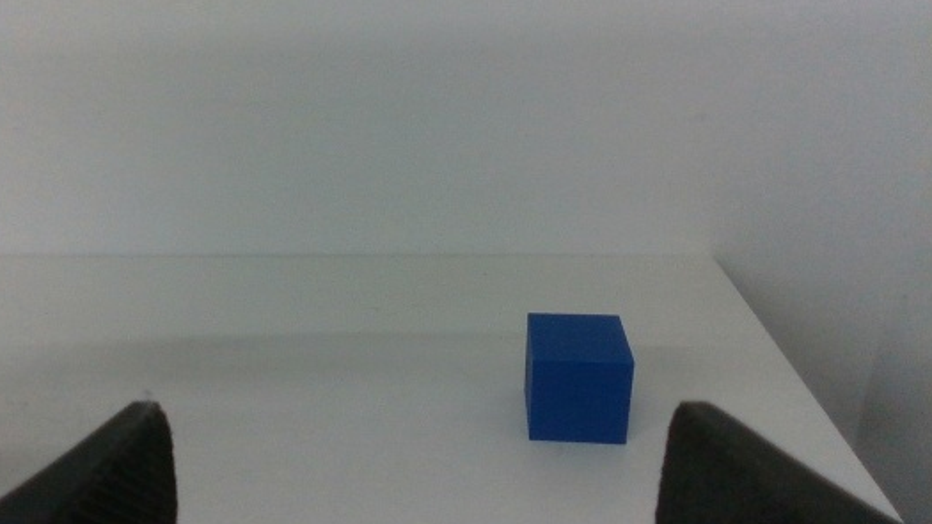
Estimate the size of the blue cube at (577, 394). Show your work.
Physical size ~ 6.9 cm
Edge pixels: (576, 441), (581, 315)
Size in the image = sqrt((581 - 576)**2 + (441 - 315)**2) = 126 px
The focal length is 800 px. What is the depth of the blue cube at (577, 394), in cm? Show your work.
Depth = focal length * physical size / size in the image = 800 * 6.9 / 126 = 43.8 cm
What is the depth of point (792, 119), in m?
0.60
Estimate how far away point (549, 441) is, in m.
0.43
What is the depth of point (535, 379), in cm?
41.5
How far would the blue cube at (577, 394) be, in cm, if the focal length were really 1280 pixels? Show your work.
Depth = focal length * physical size / size in the image = 1280 * 6.9 / 126 = 70.1 cm
